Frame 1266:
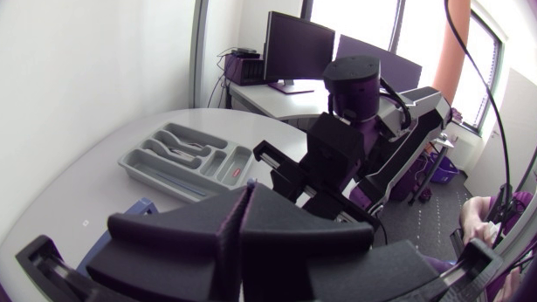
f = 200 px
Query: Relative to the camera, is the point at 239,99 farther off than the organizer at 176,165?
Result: Yep
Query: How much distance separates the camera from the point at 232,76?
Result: 1.34 m
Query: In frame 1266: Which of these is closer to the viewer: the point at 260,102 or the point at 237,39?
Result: The point at 260,102
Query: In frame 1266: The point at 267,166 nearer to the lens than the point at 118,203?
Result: Nope
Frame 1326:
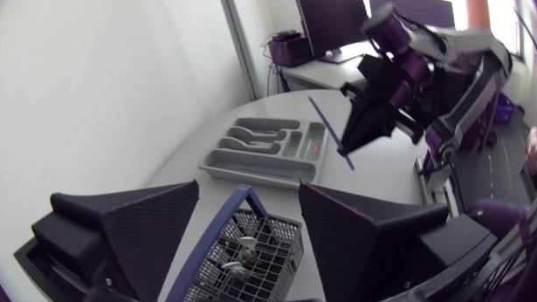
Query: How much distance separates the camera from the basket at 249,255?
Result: 0.25 m
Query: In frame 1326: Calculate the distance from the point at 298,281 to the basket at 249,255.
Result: 0.16 m
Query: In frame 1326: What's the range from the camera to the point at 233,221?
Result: 0.34 m
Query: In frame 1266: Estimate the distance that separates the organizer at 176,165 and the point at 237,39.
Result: 1.92 m
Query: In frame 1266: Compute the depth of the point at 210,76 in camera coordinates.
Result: 1.53 m
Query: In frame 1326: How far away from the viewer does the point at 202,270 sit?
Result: 0.26 m
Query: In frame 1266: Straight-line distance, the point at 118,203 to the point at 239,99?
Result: 1.13 m
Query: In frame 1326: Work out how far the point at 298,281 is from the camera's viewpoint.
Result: 0.32 m
